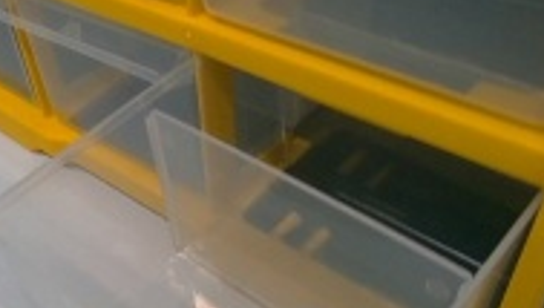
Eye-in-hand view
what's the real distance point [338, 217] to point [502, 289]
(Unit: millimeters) 53 millimeters
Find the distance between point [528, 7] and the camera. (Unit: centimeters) 15.0 centimeters
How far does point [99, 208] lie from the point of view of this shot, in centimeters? 21.4 centimeters
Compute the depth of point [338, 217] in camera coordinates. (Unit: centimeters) 17.6 centimeters
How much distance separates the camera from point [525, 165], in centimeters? 16.4 centimeters
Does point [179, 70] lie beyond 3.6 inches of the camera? yes
